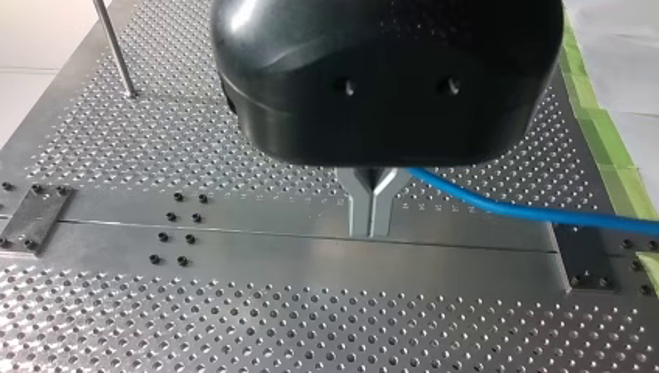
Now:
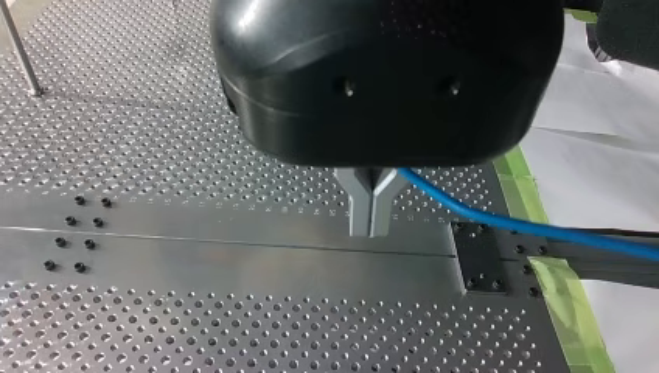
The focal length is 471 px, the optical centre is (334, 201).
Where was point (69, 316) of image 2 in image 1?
[174, 308]
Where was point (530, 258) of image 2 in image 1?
[639, 254]
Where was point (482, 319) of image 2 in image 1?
[590, 318]
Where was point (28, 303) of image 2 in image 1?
[137, 295]
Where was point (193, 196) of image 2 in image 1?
[283, 191]
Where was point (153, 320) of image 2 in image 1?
[253, 313]
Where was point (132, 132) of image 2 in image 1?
[222, 131]
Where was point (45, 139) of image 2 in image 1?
[142, 138]
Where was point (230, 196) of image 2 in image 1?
[319, 191]
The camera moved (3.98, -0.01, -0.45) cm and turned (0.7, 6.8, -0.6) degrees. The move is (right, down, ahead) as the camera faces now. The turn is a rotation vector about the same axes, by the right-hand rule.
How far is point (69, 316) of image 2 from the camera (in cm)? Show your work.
Same point in image 1: (174, 308)
Lens distortion: small
Without the rotation = (174, 308) rotated by (-0.7, -6.8, 0.6) degrees = (107, 317)
Disparity in x = 107 - 69 = 38 px
Pixels from centre = 107 - 334 = -227 px
Depth = (focal length * move right - pixels from centre * move ahead) / disparity = (471 * 3.98 - (-227) * (-0.45)) / 38 = (1874.58 - 102.15) / 38 = 1772.43 / 38 = 46.6 cm
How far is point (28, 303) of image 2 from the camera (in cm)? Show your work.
Same point in image 1: (137, 295)
Lens distortion: small
Without the rotation = (137, 295) rotated by (-0.7, -6.8, 0.6) degrees = (66, 304)
Disparity in x = 66 - 28 = 38 px
Pixels from centre = 66 - 334 = -268 px
Depth = (focal length * move right - pixels from centre * move ahead) / disparity = (471 * 3.98 - (-268) * (-0.45)) / 38 = (1874.58 - 120.6) / 38 = 1753.98 / 38 = 46.2 cm
